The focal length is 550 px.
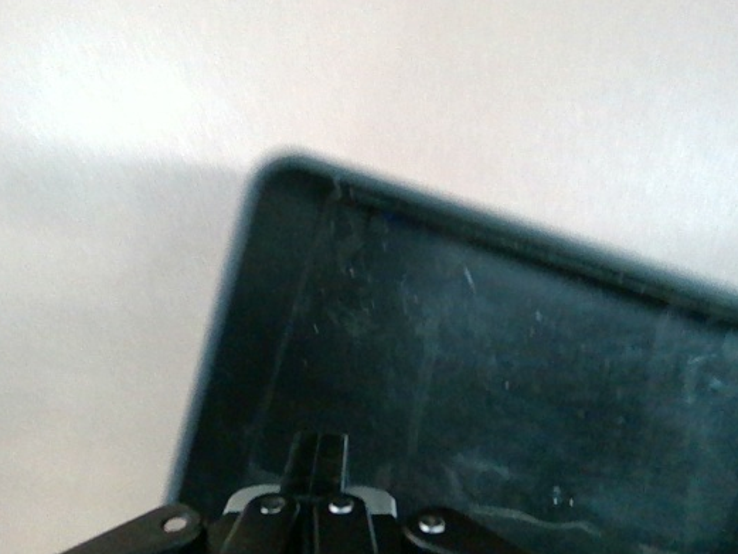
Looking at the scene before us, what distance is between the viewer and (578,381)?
10.24 inches

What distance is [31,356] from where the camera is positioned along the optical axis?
0.929 feet

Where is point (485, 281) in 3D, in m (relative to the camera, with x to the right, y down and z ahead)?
(0.054, 0.002, 0.256)

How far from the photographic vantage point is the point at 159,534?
105mm

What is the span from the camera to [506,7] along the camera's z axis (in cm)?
23.9

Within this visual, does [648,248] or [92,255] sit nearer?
[648,248]

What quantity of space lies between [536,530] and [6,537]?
0.29 meters

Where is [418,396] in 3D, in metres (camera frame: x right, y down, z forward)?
(0.024, 0.058, 0.267)

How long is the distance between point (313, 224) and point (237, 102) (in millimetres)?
68

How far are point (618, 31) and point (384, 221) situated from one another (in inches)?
5.10

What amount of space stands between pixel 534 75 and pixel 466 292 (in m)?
0.10

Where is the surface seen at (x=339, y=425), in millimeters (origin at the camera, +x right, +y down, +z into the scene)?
(-15, 74, 273)

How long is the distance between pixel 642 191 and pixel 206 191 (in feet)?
0.66

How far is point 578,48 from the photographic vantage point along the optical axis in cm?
24.0

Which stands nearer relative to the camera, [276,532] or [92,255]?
[276,532]

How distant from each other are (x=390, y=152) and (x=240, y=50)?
84 millimetres

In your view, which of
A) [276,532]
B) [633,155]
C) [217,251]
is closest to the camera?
[276,532]

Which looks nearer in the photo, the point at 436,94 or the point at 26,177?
the point at 436,94

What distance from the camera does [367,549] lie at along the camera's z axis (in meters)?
0.10

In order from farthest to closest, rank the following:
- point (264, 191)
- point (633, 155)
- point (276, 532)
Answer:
point (633, 155) > point (264, 191) > point (276, 532)

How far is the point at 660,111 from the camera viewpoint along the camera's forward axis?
241 millimetres

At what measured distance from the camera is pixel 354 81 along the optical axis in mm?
249

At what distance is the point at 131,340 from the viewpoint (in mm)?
277
